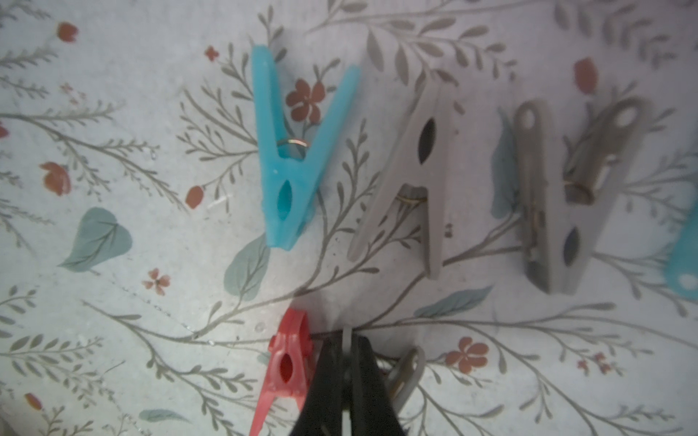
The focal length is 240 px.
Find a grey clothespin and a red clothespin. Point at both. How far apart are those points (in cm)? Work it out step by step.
Grey clothespin: at (407, 371), depth: about 9.7 cm
Red clothespin: at (287, 366), depth: about 8.8 cm
Difference across the image: about 4.6 cm
Depth difference = 9.7 - 8.8 = 0.9 cm
Total distance = sqrt(difference across the image^2 + depth difference^2) = sqrt(4.6^2 + 0.9^2) = 4.7 cm
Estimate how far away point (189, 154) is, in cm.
8.5
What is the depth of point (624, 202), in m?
0.081
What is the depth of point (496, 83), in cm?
7.5
